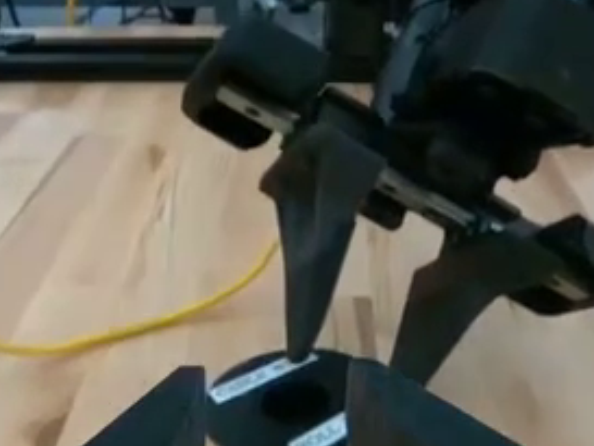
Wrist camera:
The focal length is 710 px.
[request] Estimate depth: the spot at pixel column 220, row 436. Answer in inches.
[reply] 9.2 inches.
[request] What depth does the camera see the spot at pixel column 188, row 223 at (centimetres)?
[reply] It's roughly 43.0 centimetres from the lens.
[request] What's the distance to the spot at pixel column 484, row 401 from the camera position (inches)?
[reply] 12.1 inches from the camera.
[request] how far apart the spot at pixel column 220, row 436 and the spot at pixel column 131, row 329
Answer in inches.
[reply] Looks like 4.6 inches.
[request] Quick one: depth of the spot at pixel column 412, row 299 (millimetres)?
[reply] Looks like 289 millimetres.
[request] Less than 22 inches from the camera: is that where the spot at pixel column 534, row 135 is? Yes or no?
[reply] yes
